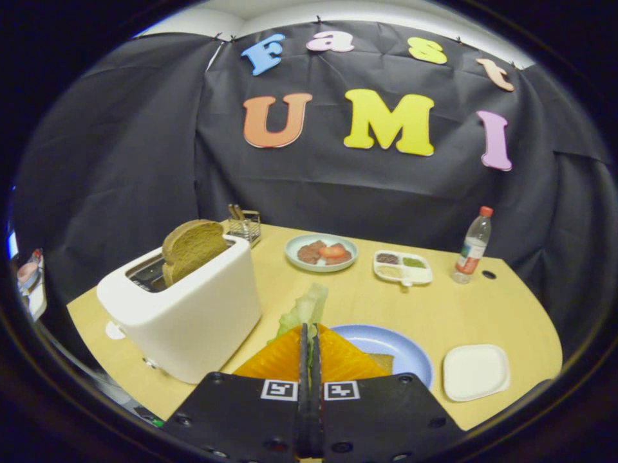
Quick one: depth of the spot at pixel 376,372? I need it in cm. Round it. 7 cm, roughly.
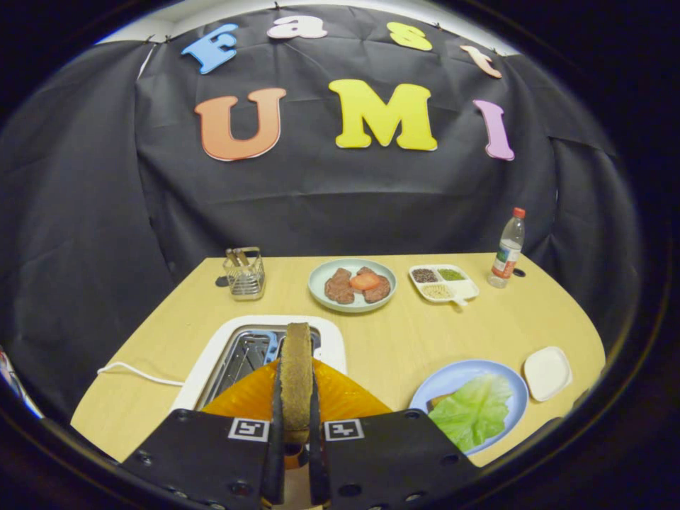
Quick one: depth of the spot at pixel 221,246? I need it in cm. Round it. 74 cm, roughly.
